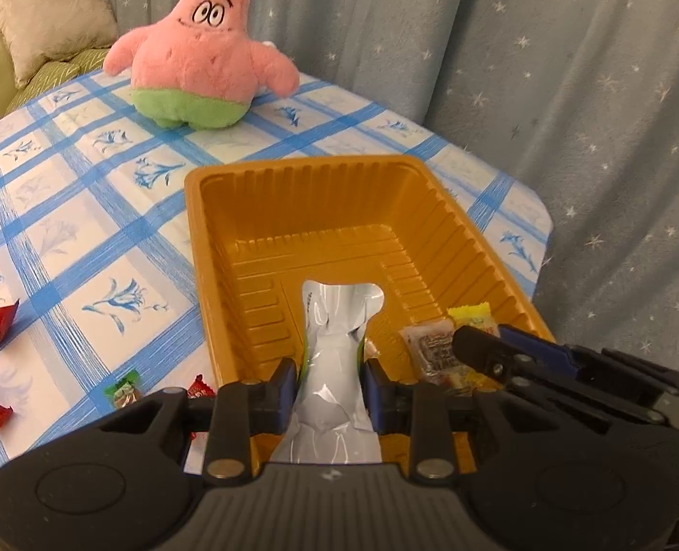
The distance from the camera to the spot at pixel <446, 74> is 20.5 in.
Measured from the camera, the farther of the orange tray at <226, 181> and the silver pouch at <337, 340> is the orange tray.
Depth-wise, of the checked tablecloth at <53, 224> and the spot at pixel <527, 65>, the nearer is the checked tablecloth at <53, 224>.
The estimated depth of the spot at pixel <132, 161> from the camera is 13.5 in.
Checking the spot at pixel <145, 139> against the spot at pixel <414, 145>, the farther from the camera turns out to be the spot at pixel <414, 145>.
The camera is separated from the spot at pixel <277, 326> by 10.1 in.
